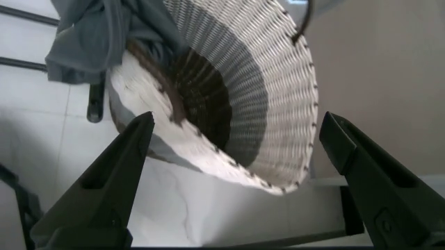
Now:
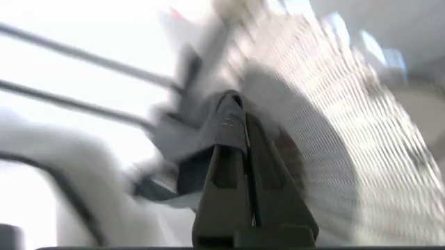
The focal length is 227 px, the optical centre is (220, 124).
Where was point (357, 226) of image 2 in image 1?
[264, 112]
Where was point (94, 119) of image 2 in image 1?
out of view
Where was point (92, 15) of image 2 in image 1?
out of view
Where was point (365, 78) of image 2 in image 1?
out of view
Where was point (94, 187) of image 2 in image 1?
[12, 137]
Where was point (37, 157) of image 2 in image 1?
out of view
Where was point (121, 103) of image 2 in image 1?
[23, 47]
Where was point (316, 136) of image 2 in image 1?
[223, 47]
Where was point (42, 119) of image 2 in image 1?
out of view
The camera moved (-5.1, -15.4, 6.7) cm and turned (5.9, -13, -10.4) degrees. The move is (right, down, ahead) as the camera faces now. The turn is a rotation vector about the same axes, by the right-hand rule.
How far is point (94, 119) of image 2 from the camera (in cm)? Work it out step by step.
Match in image 1: out of view, so can't triangulate
Depth ~ 61.9 cm
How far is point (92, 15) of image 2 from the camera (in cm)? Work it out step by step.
Match in image 1: out of view, so can't triangulate
Depth ~ 67.8 cm
